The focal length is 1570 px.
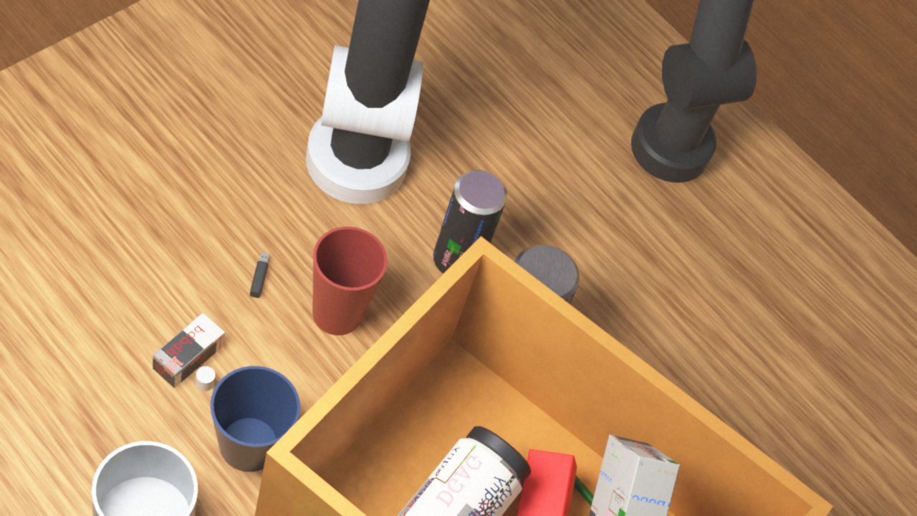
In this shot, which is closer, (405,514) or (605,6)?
(405,514)

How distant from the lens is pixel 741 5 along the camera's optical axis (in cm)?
157.8

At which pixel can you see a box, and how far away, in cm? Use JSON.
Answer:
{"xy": [188, 350], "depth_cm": 151.1}

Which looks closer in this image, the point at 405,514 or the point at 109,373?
the point at 405,514

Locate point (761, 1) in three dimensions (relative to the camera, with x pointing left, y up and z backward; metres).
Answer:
(-0.546, 0.462, -2.841)

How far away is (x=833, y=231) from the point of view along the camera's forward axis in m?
1.77

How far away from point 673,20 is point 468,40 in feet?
3.42

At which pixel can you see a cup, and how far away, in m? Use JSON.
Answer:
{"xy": [252, 414], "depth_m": 1.510}

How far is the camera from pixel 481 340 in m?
1.57

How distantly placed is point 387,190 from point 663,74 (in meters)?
0.32

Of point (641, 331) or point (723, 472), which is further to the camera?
point (641, 331)

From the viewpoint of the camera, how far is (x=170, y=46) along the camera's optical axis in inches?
68.27

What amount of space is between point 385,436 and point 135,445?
0.827 ft

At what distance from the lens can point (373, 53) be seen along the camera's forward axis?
1465mm

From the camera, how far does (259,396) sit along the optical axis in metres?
1.49

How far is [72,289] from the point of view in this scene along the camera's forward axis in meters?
1.56

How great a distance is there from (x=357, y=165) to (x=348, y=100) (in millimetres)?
109

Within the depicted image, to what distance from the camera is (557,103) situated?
179.2 cm

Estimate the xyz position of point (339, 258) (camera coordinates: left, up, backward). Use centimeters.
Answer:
(11.7, 0.0, -155.8)
